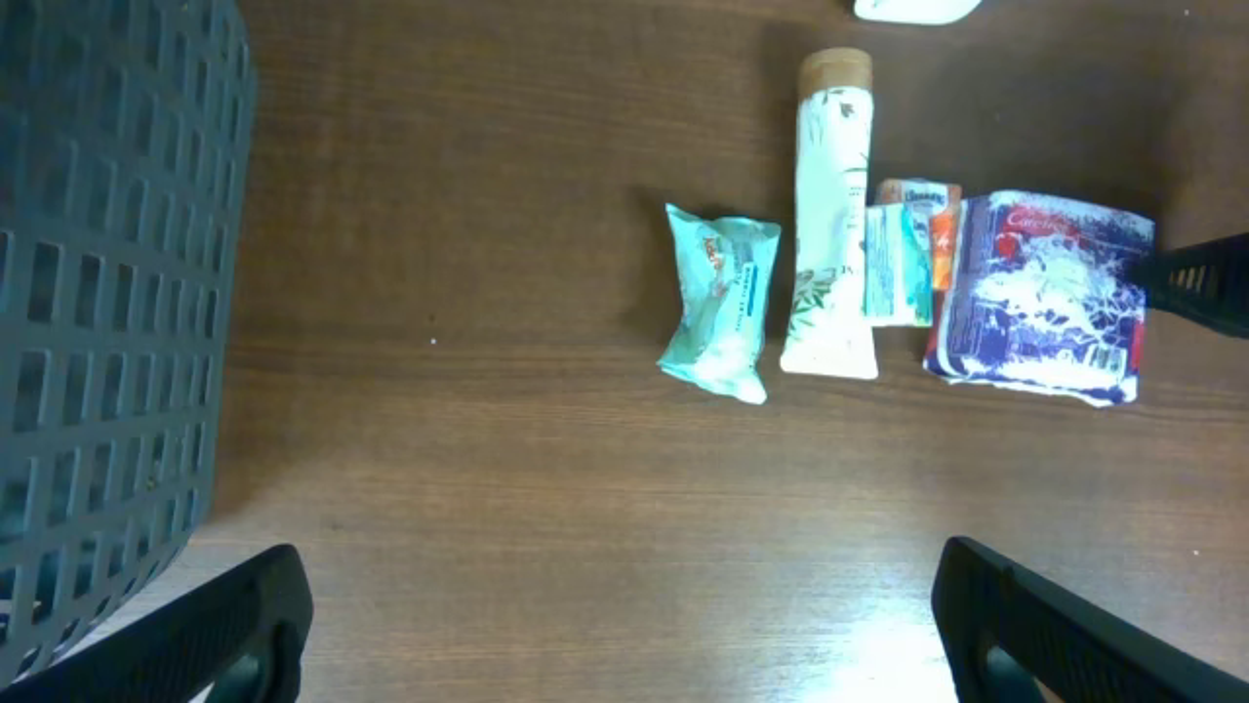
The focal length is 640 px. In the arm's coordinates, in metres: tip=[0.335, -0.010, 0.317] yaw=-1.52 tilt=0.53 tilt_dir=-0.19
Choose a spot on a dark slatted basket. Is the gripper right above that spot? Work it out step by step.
Dark slatted basket: at (98, 293)
Where the gripper would land: (558, 431)
Offset right in the picture: about -0.181 m
Offset up in the picture: about 0.063 m
Picture right, in the arm's axes = (cos(yaw), sin(yaw)) = (cos(-1.52), sin(-1.52)) = (0.051, -0.999)
Picture up, in the arm's axes = (-sin(yaw), cos(yaw)) = (0.999, 0.051)
Move = offset right * picture right + offset up * picture up = -0.181 * (0.051, -0.999) + 0.063 * (0.999, 0.051) = (0.054, 0.184) m
Goal = tip + move = (0.335, -0.010) + (0.054, 0.184) = (0.389, 0.174) m
Length of the move = sqrt(0.054^2 + 0.184^2) = 0.192 m
Lined up (within 0.02 m)? 0.192 >= 0.02, so no
